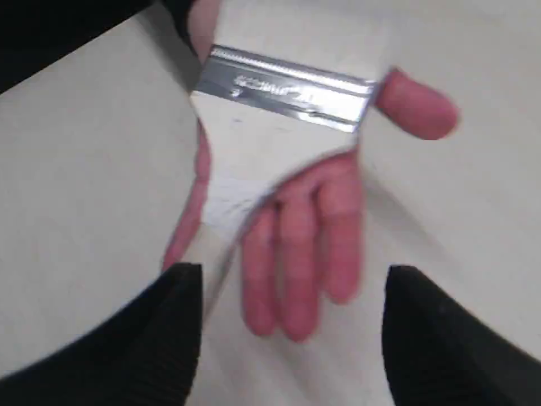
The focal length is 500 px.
In camera coordinates, the spot at pixel 23,302 has a depth of 39 cm.
The range offset of the spot at pixel 112,82 beyond the spot at pixel 3,275 is 8 cm.
The spot at pixel 440,209 appears at a camera distance of 36 cm.
